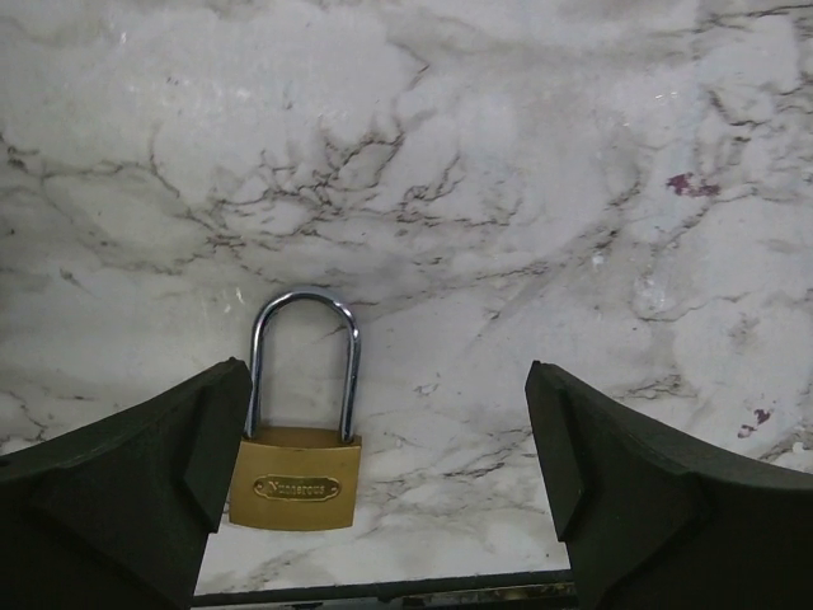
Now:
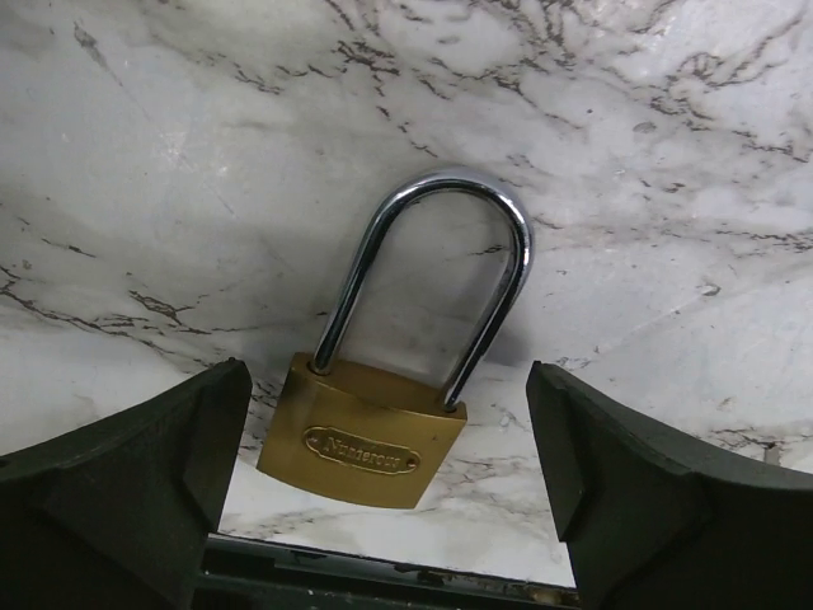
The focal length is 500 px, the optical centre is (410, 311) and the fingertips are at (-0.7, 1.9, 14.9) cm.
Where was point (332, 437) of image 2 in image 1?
[271, 481]
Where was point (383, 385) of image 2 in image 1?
[299, 436]
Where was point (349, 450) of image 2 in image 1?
[286, 488]
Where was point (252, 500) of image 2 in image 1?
[238, 555]
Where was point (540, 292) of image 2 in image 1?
[382, 347]
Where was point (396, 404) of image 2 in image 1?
[309, 446]
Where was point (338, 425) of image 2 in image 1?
[273, 471]
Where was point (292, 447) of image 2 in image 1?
[248, 497]
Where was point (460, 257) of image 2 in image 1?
[321, 338]
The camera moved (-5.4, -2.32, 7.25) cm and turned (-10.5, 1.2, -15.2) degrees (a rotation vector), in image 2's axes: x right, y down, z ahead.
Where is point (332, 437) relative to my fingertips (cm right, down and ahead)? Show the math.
In image 1: (271, 481)
Lens distortion: small
Corrected for the turn = (271, 481) rotated by (10.5, -1.2, 15.2) degrees = (238, 344)
Disparity in x = 238 - 332 = -94 px
Pixels from centre = 238 - 410 = -172 px
Depth = (focal length * move right - pixels from centre * move ahead) / disparity = (500 * (-5.4) - (-172) * 7.25) / (-94) = (-2700 - (-1247)) / (-94) = -1453 / (-94) = 15.5 cm
Right of the camera = (x - centre x) * depth / focal length = (332 - 410) * 15.5 / 500 = -2.4 cm
Down from the camera = (y - centre y) * depth / focal length = (437 - 311) * 15.5 / 500 = 3.9 cm
Offset = (right, down, depth) - fingertips = (-2.4, 3.9, 15.5) - (-0.7, 1.9, 14.9) = (-1.7, 2.0, 0.6) cm
Between the fingers? maybe
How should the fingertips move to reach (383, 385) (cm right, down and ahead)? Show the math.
In image 1: (299, 436)
Lens distortion: small
Corrected for the turn = (299, 436) rotated by (10.5, -1.2, 15.2) degrees = (274, 309)
Disparity in x = 274 - 383 = -109 px
Pixels from centre = 274 - 410 = -136 px
Depth = (focal length * move right - pixels from centre * move ahead) / disparity = (500 * (-5.4) - (-136) * 7.25) / (-109) = (-2700 - (-986)) / (-109) = -1714 / (-109) = 15.7 cm
Right of the camera = (x - centre x) * depth / focal length = (383 - 410) * 15.7 / 500 = -0.8 cm
Down from the camera = (y - centre y) * depth / focal length = (385 - 311) * 15.7 / 500 = 2.3 cm
Offset = (right, down, depth) - fingertips = (-0.8, 2.3, 15.7) - (-0.7, 1.9, 14.9) = (-0.1, 0.4, 0.8) cm
Between the fingers? yes
